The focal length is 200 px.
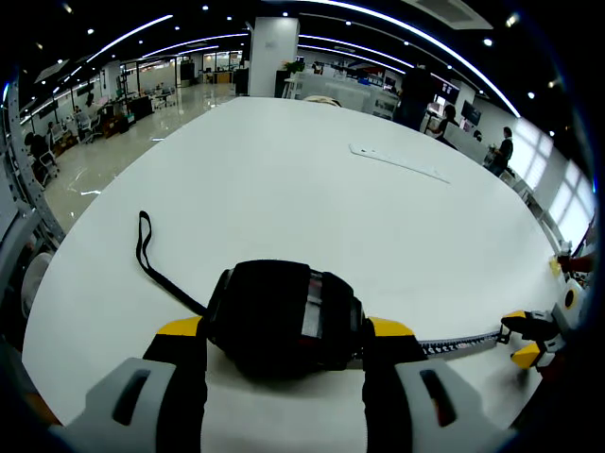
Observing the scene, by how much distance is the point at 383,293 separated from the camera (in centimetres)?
17.1

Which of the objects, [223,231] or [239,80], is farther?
[239,80]

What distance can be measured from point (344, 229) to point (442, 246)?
0.157 metres

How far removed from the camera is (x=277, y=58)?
354.2cm

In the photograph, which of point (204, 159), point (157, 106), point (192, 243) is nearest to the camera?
point (192, 243)

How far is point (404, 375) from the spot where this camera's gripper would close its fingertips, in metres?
0.075

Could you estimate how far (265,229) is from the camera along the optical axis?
0.211 m

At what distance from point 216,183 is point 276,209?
0.333 ft

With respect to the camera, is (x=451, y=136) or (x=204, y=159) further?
(x=451, y=136)

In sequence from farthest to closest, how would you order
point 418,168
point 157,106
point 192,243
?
point 157,106, point 418,168, point 192,243

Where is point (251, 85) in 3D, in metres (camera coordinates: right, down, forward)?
(-1.075, -3.667, 4.022)

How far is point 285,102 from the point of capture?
0.735 m

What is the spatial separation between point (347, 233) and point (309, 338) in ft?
0.549

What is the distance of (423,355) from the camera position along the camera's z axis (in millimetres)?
60

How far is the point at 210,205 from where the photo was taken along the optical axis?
22.8cm

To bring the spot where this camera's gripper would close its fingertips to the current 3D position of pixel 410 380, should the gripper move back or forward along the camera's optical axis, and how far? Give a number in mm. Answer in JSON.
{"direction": "back", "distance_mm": 69}

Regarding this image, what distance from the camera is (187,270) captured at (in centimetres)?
16.4

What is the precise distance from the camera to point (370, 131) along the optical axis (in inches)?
21.95

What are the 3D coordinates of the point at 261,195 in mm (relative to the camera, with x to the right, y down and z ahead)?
(-42, -43, 250)

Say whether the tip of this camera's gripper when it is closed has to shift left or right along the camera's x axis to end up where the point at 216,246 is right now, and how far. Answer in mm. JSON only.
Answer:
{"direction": "left", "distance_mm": 80}

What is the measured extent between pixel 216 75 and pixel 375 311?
6491 mm

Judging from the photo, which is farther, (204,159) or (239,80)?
(239,80)

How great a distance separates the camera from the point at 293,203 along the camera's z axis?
0.809 ft

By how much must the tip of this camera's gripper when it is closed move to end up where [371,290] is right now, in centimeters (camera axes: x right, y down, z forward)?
(7.0, -0.1, 5.7)

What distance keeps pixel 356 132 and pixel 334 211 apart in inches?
15.89

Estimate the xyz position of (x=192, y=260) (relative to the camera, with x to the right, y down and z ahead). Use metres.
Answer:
(-0.098, 0.029, 0.172)

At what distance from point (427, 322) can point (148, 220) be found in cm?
32.3
